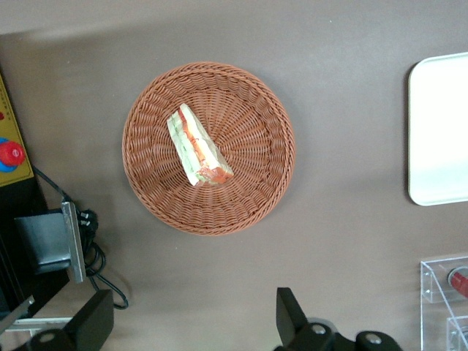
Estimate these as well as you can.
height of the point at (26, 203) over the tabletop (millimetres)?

48

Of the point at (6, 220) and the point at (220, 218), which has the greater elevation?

point at (6, 220)

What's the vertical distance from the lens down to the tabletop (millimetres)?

529

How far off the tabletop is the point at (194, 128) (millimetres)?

80

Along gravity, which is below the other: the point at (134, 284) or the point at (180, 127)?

point at (134, 284)

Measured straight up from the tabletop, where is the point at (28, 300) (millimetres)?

130

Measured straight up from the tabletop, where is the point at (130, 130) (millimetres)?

55

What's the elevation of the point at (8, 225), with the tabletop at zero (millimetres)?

100

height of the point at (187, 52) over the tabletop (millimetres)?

0

